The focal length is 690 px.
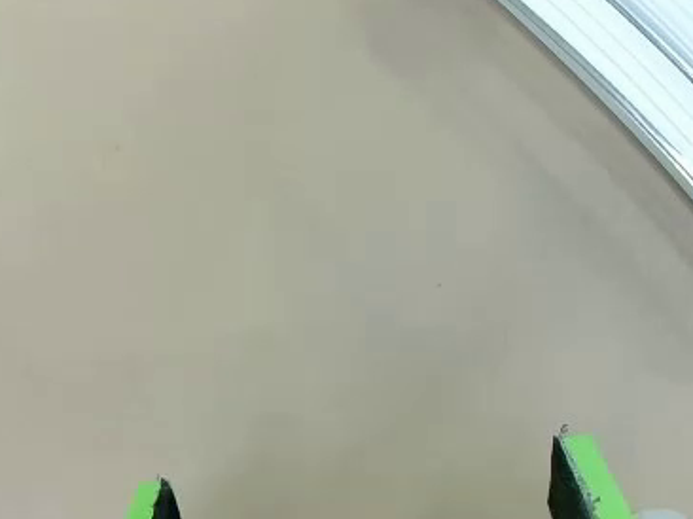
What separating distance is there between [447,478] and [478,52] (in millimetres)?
159

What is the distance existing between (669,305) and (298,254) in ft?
0.456

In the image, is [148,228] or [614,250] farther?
[148,228]

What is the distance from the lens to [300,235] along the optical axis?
25.6 cm

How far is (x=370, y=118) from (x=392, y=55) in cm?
2.7

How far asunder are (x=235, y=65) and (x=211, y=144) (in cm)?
3.5

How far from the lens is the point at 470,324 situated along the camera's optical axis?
0.796 ft

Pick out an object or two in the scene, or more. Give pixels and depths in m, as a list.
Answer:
- rack (646, 14): 0.240 m

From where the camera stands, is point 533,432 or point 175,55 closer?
point 533,432

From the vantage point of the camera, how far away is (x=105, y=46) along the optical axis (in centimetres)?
28.0

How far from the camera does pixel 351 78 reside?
0.260 m

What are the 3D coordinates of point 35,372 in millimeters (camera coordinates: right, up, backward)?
(-130, -47, -266)

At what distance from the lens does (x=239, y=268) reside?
0.845 feet

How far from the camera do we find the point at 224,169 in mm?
263

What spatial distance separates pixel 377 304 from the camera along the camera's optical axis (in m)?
0.248

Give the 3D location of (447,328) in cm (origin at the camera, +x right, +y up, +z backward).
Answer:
(3.6, -2.5, -24.4)

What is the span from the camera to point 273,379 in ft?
0.821
